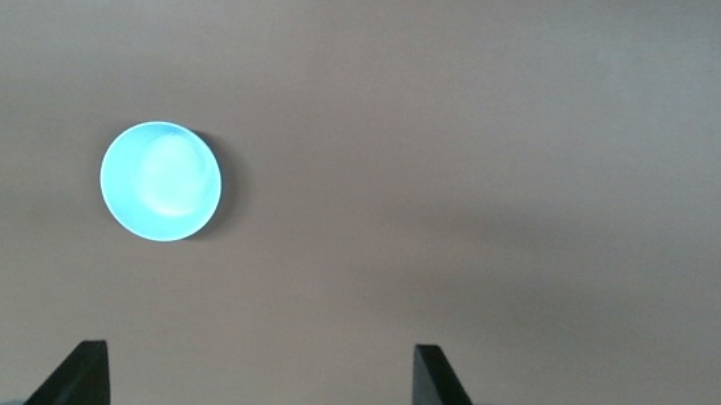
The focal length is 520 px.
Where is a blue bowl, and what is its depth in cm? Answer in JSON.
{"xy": [160, 179], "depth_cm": 54.0}
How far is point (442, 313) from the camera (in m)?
0.55
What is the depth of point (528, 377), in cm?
56.0
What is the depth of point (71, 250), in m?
0.57
